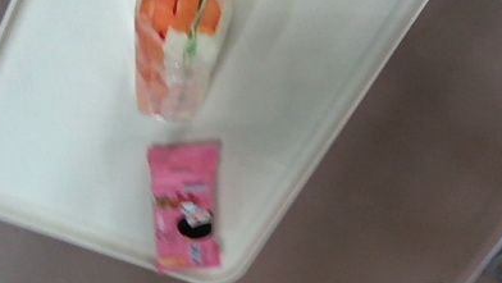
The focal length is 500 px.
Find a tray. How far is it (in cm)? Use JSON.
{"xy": [44, 155], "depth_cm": 40.1}
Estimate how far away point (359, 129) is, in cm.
44.8
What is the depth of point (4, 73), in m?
0.369
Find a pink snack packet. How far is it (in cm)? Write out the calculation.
Position in the image: (183, 168)
Endpoints: (154, 209), (214, 205)
Apparent span = √((214 - 154)² + (209 - 205)²) = 60 px
Real span ≈ 4.9 cm
Distance from the camera = focal length · real span / apparent span = 500 · 4.9 / 60 = 40.8 cm
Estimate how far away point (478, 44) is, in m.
0.436
